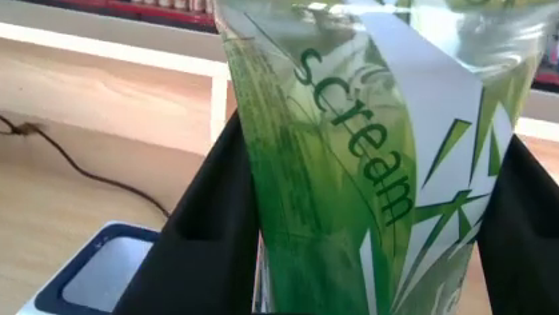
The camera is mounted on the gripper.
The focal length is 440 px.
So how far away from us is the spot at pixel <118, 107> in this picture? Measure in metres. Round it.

Around 0.66 m.

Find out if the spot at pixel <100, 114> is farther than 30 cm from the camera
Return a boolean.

true

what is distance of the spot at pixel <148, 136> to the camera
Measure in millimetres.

Its depth is about 661 mm.

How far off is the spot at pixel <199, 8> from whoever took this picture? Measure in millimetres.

1970 mm from the camera.

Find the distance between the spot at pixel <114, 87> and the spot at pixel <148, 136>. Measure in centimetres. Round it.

It's about 9 cm.

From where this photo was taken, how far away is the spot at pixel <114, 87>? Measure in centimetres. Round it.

65 cm from the camera.

